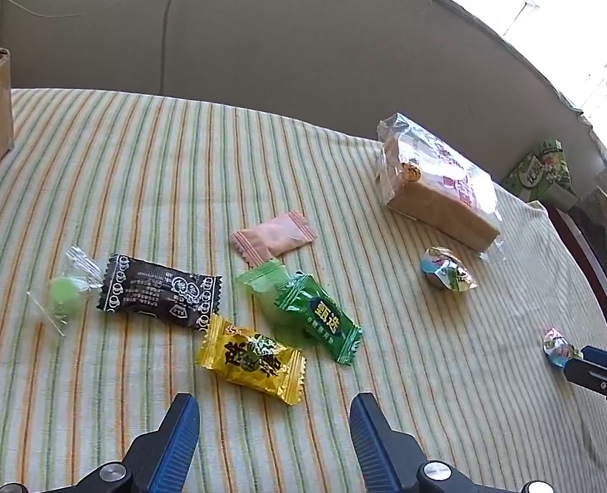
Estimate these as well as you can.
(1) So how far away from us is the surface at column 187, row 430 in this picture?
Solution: I'd estimate 9.1 centimeters.
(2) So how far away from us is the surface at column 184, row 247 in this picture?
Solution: I'd estimate 17.0 centimeters.
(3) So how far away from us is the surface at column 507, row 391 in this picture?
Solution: I'd estimate 19.9 centimeters.
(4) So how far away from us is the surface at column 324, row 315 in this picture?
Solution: I'd estimate 16.7 centimeters.
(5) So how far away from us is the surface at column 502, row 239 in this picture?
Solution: I'd estimate 32.5 centimeters.
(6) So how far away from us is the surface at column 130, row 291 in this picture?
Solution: I'd estimate 13.4 centimeters.
